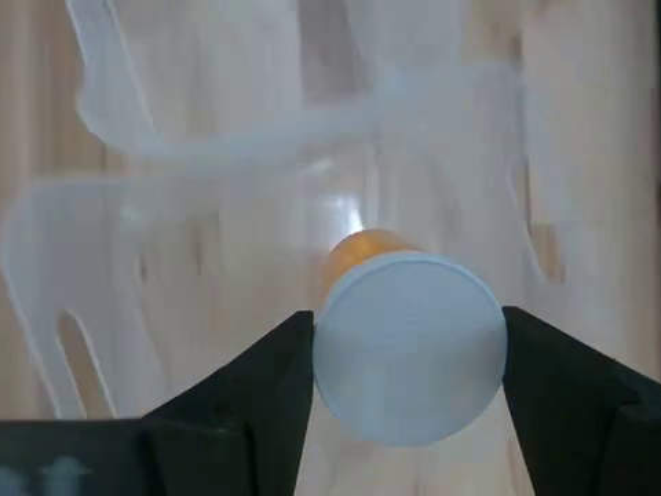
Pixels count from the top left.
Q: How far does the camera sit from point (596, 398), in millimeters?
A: Looks like 61 millimeters.
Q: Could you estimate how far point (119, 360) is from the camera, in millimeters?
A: Maybe 218 millimeters.
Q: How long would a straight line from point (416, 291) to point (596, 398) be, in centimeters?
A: Best guess: 4.3 centimeters.
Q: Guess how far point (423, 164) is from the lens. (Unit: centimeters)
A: Its depth is about 24.8 centimeters.
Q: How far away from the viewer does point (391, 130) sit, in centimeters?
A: 24.5 centimeters.
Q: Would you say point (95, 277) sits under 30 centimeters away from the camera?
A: Yes
